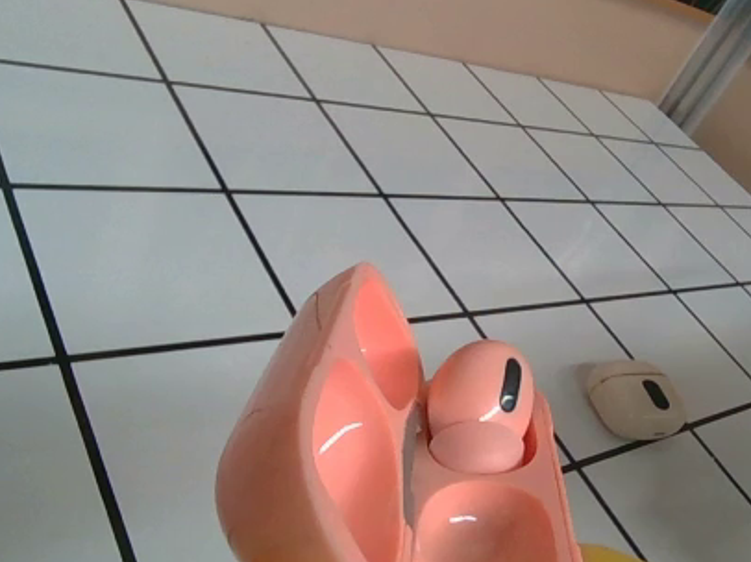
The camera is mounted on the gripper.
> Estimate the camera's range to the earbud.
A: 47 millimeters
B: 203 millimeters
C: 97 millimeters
C
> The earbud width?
14 millimeters.
